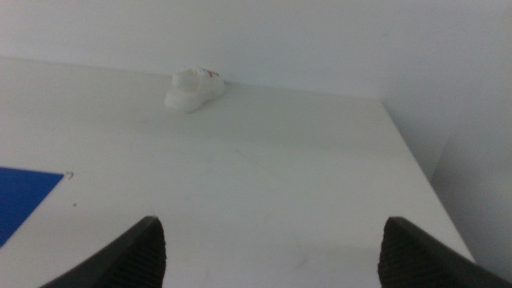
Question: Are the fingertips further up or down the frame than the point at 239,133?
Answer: down

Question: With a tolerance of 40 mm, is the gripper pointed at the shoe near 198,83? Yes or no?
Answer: no

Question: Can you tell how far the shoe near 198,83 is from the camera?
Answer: 527 mm

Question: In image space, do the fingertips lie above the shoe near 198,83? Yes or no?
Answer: no

